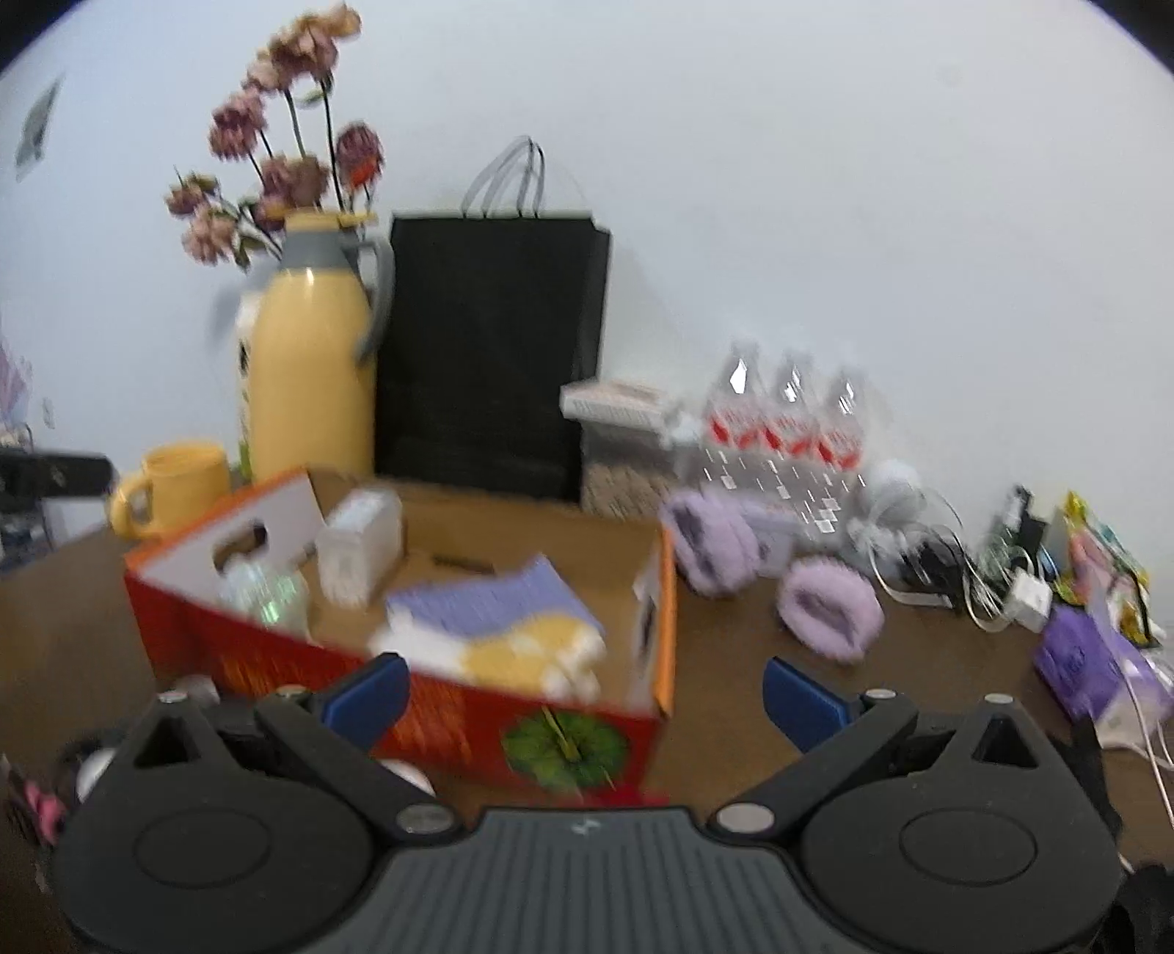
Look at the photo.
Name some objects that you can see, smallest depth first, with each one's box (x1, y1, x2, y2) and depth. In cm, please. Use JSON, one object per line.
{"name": "white small box", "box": [316, 489, 403, 608], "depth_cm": 36.2}
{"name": "purple fluffy band", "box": [777, 558, 883, 663], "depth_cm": 40.0}
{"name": "yellow mug", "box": [109, 441, 230, 539], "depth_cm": 40.1}
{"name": "dried flower", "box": [335, 122, 384, 192], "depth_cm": 41.9}
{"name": "dried flower", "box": [260, 154, 329, 208], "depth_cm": 43.1}
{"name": "dried flower", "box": [250, 196, 288, 233], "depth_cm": 43.9}
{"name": "yellow thermos jug", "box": [248, 211, 394, 481], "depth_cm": 44.0}
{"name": "red cardboard box", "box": [125, 472, 676, 793], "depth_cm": 44.3}
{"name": "dried flower", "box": [182, 204, 237, 264], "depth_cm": 44.7}
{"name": "white power adapter", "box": [1005, 568, 1052, 633], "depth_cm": 47.2}
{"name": "dried flower", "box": [165, 181, 207, 217], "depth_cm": 47.7}
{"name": "white small box", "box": [560, 379, 680, 434], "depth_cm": 49.1}
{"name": "black paper bag", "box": [376, 214, 610, 501], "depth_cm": 53.6}
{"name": "clear plastic bottle", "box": [817, 369, 865, 470], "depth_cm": 55.1}
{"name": "clear plastic bottle", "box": [762, 354, 818, 459], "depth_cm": 56.1}
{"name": "clear plastic bottle", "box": [705, 341, 763, 451], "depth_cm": 57.3}

